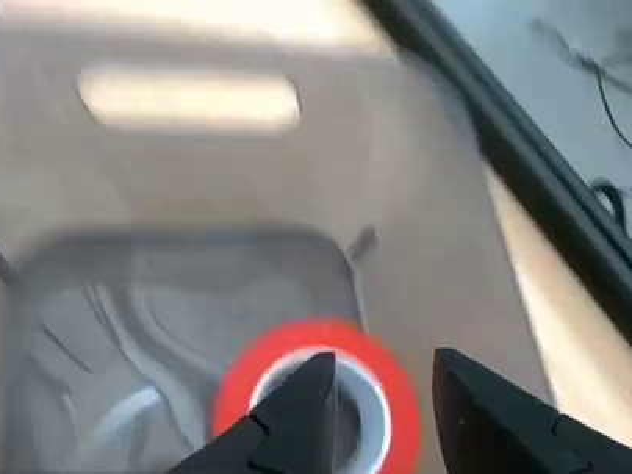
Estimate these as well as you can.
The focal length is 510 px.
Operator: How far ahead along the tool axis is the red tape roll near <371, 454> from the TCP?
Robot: The red tape roll near <371, 454>: 0.027 meters.
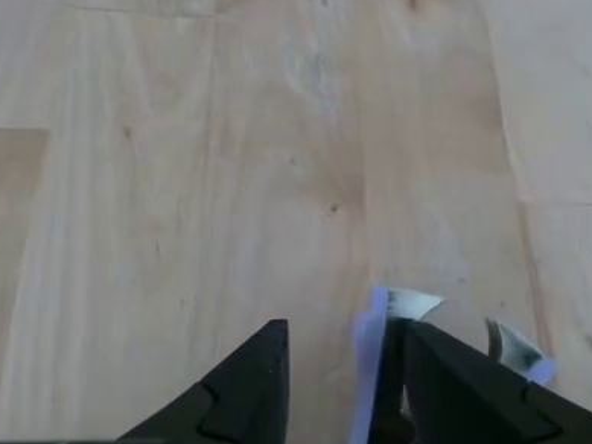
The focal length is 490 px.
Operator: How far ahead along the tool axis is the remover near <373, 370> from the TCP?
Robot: The remover near <373, 370>: 0.009 meters.
